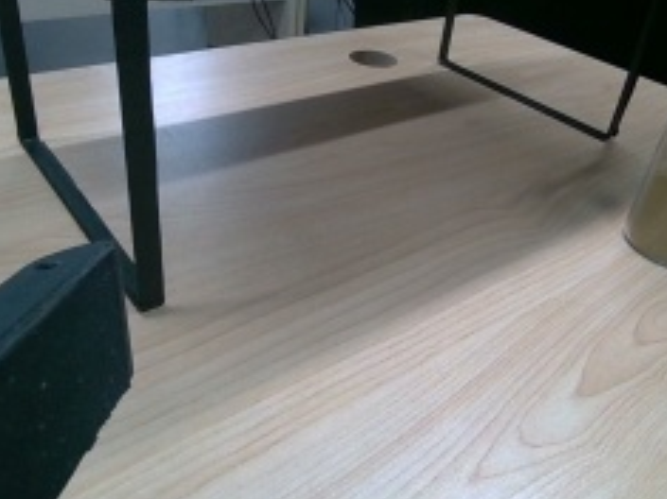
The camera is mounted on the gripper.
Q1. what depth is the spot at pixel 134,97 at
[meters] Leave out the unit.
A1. 0.272

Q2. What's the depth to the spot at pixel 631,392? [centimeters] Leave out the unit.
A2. 36.3

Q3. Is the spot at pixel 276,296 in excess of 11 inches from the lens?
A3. yes

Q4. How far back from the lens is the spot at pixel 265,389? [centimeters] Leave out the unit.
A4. 34.5

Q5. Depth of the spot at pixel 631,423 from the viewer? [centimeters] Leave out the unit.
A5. 34.5

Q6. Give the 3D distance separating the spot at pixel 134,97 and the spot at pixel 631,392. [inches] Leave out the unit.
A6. 12.5

